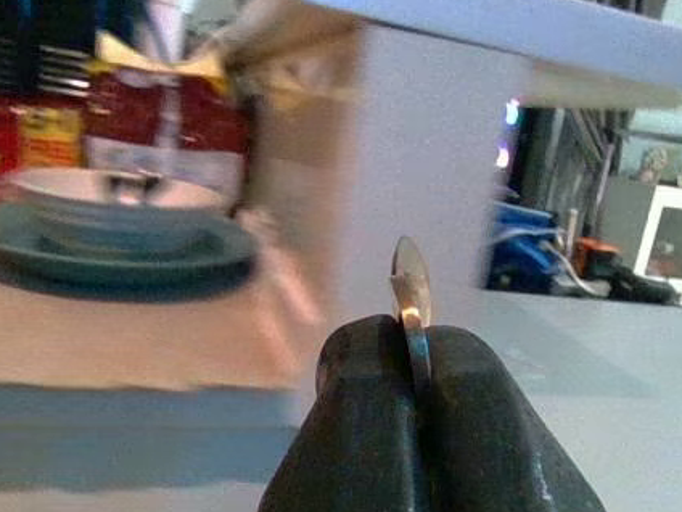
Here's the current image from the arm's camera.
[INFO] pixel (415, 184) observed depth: 360 mm
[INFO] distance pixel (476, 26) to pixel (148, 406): 260 mm
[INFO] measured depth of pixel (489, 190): 372 mm
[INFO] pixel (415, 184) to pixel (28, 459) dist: 259 mm
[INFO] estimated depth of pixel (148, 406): 333 mm
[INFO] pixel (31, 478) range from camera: 357 mm
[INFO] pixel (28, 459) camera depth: 353 mm
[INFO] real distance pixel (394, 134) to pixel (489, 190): 66 mm
